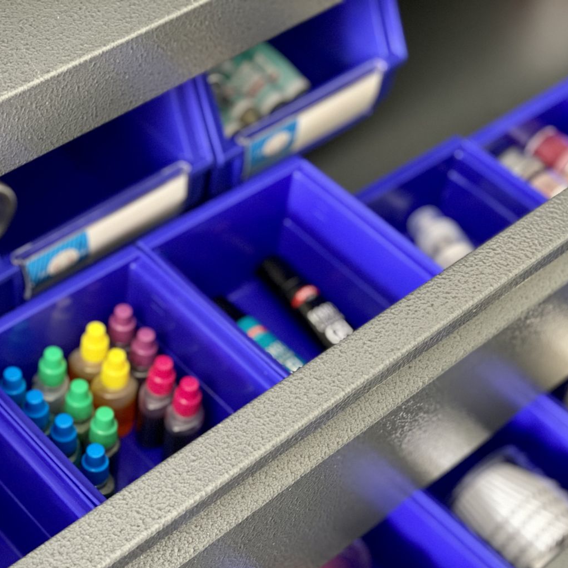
In this image, which is closer: the bottle with black cap seen at (305, 302) or the spot at pixel (115, 514)? Answer: spot at pixel (115, 514)
If I'm looking through this camera, how far away is the dropper bottle seen at (116, 390) in centimeters? A rough figure will do. Answer: 89
Is the spot at pixel (61, 194) more than 64 centimeters from where the picture was taken? (Y/N) Answer: Y
What is the Euclidean distance between the dropper bottle seen at (116, 390) and the spot at pixel (61, 194) in centimeters? A rough figure will do. Answer: 15
camera to the spot at pixel (132, 47) distance pls
(in centimeters) A rough figure will do. Answer: 73
Distance of the spot at pixel (89, 59) from the lens in centimeters? A rough figure will do. Answer: 71
